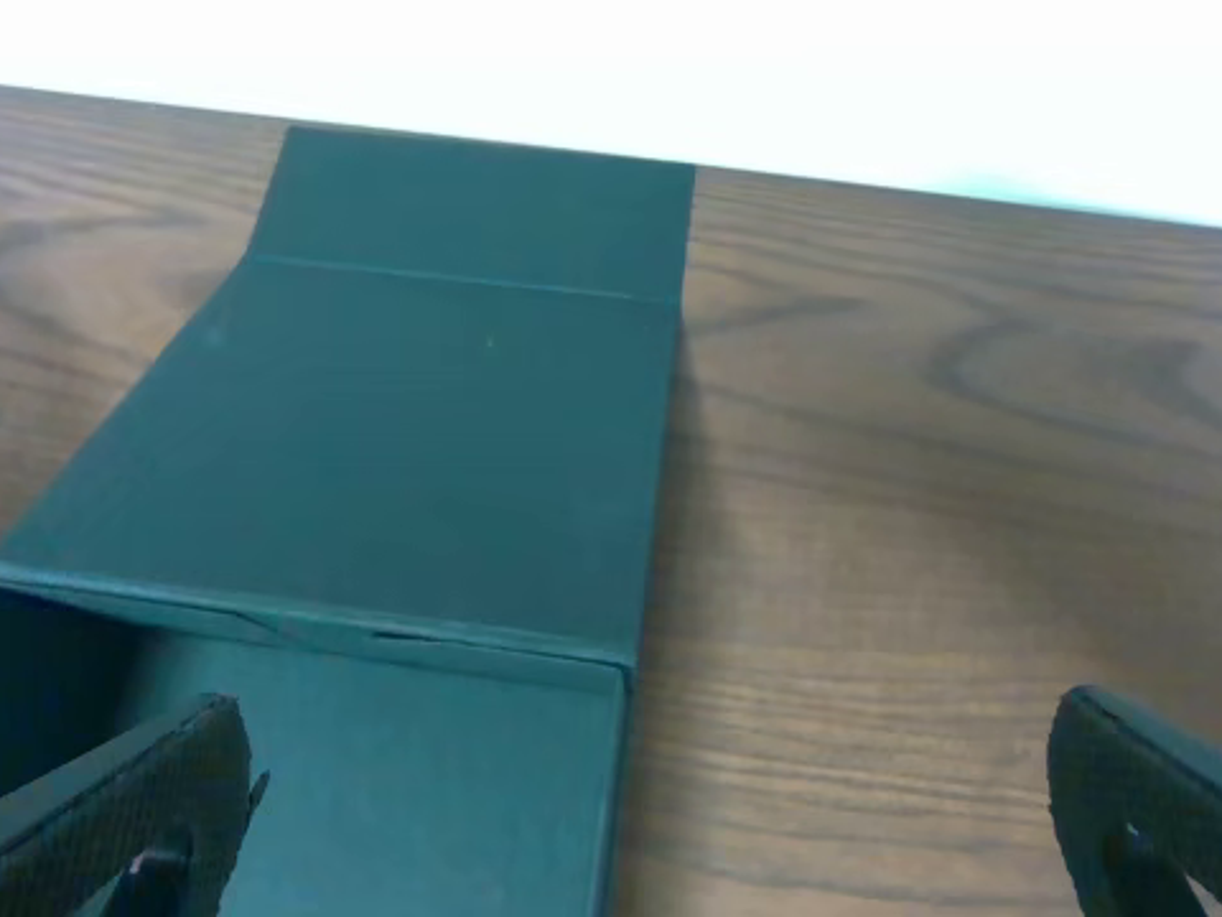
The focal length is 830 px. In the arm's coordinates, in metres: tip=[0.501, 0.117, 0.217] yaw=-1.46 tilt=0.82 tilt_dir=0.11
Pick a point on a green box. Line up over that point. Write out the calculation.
Green box: at (334, 536)
Spot straight below the gripper: (642, 785)
Offset right in the picture ≈ -0.098 m
Offset up in the picture ≈ 0.073 m
Picture right, in the arm's axes = (cos(yaw), sin(yaw)) = (cos(-1.46), sin(-1.46)) = (0.111, -0.994)
Picture up, in the arm's axes = (-sin(yaw), cos(yaw)) = (0.994, 0.111)
Move = offset right × picture right + offset up × picture up = -0.098 × (0.111, -0.994) + 0.073 × (0.994, 0.111) = (0.062, 0.106) m
New position = tip + move = (0.501, 0.117) + (0.062, 0.106) = (0.563, 0.223) m
Length of the move = √(0.062² + 0.106²) = 0.123 m
Lined up before moving (within 0.02 m)? 0.123 ≥ 0.02, so no
